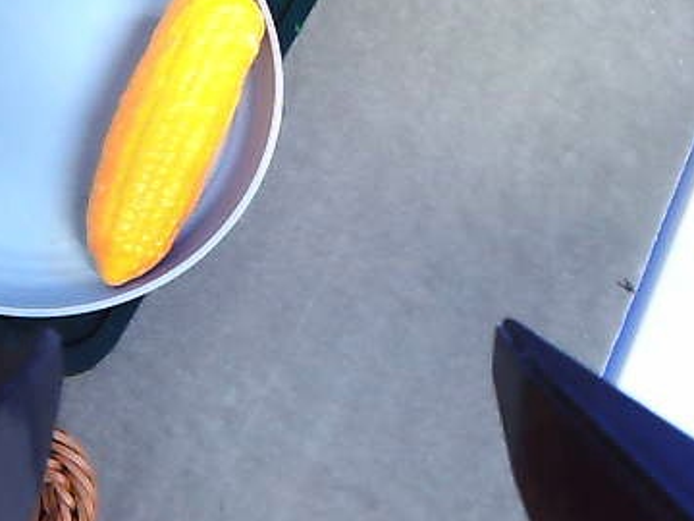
**Once the photo is flipped top to bottom, which side of the frame holds the corn, right or left?
A: right
B: left**
B

**To shove the corn toward the middle of the image, which side of it do you press on, left or right?
A: left
B: right**
A

